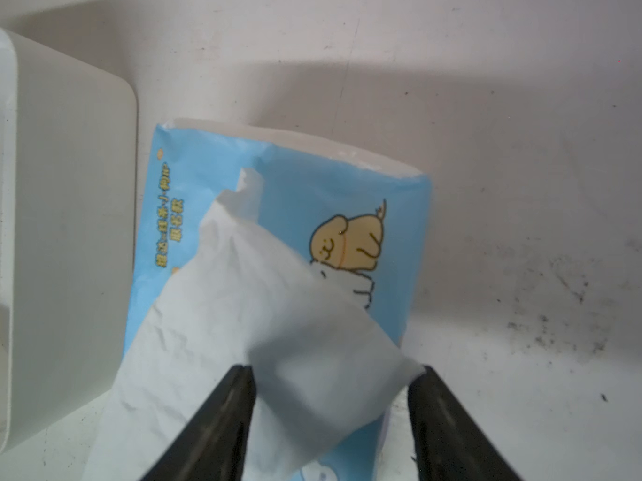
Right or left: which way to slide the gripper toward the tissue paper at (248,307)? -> left
